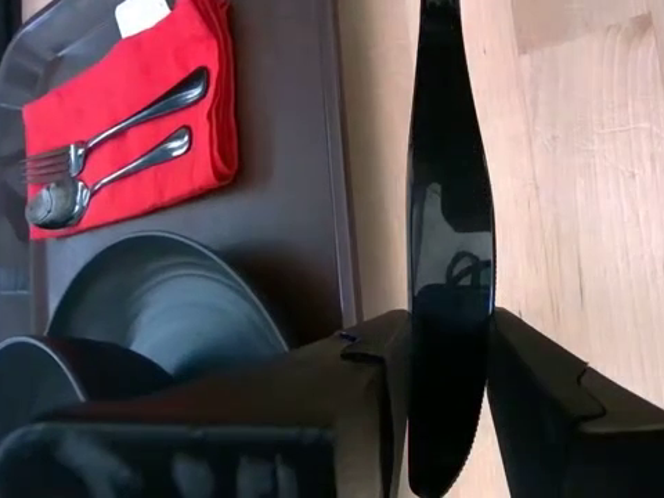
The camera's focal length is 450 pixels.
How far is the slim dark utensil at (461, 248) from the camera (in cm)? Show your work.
True size ≈ 1.8 cm
Edges: (410, 248), (494, 248)
Size in pixels = 494 - 410 = 84 px
Distance from the camera = focal length · true size / size in pixels = 450 · 1.8 / 84 = 9.6 cm
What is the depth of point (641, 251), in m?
0.16
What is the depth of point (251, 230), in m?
0.25
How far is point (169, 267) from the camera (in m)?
0.25
